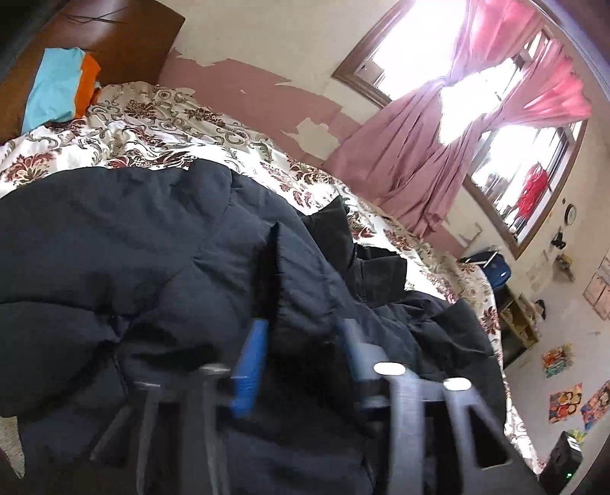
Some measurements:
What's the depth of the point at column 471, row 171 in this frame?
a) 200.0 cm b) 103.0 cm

b

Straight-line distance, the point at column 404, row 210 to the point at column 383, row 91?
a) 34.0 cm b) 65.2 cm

b

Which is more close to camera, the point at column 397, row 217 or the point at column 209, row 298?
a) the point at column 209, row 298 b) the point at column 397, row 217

a

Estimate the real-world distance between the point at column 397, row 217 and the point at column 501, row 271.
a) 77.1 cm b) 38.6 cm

a

